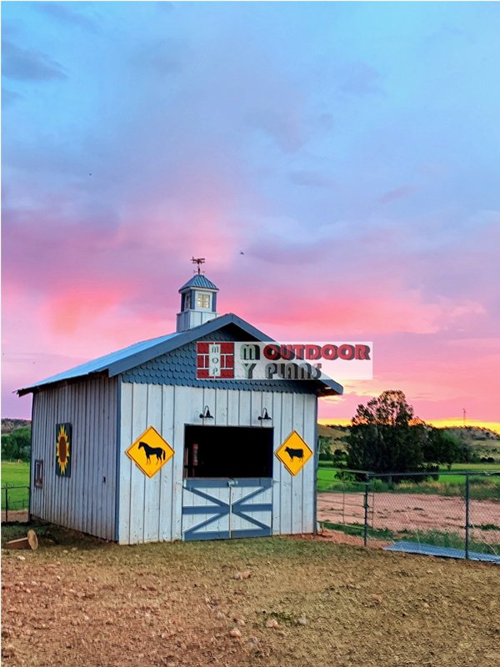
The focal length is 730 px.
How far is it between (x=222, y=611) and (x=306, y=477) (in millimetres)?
7335

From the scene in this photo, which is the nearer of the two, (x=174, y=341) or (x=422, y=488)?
(x=174, y=341)

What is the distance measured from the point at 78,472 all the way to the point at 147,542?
2531 millimetres

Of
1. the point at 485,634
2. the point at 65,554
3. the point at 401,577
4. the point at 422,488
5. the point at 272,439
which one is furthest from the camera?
the point at 422,488

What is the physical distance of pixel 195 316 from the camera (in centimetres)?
1741

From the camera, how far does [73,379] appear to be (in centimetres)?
1529

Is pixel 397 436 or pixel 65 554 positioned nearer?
pixel 65 554

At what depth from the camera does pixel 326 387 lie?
15727mm

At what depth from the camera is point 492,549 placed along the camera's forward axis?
585 inches

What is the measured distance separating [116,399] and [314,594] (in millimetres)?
5702

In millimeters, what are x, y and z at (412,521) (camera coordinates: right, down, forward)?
(4792, 5556, 21547)

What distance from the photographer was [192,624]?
26.2 ft

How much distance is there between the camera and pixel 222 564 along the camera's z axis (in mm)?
11617

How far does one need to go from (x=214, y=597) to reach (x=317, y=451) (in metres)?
6.85

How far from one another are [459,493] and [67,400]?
21136 millimetres

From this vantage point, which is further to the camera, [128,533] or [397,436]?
[397,436]

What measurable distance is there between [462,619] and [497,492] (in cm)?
2609

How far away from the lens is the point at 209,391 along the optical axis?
14516mm

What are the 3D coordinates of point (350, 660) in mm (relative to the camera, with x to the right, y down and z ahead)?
(940, 3063, 6824)

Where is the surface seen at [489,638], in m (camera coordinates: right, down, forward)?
(2.51, 3.19, 7.62)

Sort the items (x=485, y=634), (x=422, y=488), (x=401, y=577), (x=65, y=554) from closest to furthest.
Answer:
(x=485, y=634), (x=401, y=577), (x=65, y=554), (x=422, y=488)

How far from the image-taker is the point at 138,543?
1346 cm

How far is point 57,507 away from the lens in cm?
1638
